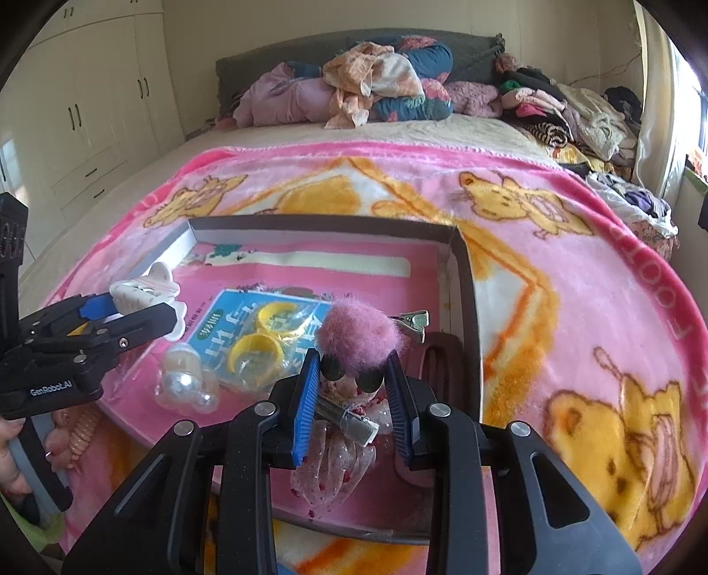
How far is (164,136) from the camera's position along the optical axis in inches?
74.38

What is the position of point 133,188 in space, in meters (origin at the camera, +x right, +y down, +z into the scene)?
(-0.843, -0.393, 0.740)

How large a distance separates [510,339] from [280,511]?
181 mm

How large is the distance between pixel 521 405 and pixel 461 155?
1.751ft

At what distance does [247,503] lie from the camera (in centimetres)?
4.2

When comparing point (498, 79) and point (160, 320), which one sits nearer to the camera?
point (160, 320)

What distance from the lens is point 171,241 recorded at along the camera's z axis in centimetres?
25.8

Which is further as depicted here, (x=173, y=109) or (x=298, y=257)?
(x=173, y=109)

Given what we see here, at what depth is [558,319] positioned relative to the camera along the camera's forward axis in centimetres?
17.8

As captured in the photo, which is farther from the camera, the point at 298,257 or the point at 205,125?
the point at 205,125

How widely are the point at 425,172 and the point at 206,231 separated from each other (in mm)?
351

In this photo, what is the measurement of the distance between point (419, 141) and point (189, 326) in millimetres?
691

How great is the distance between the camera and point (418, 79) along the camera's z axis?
30.88 inches

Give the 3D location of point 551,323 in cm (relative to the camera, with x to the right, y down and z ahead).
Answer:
(16.2, 2.7, 17.6)

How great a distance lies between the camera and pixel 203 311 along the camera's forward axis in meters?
0.213

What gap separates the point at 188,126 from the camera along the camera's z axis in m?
2.036

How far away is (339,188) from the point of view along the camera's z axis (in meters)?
0.382

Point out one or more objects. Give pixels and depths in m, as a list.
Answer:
- sheer bow (336, 460): 0.105 m
- brown clip (436, 367): 0.141 m
- cream clip (142, 287): 0.145 m
- pompom clip (361, 339): 0.110 m
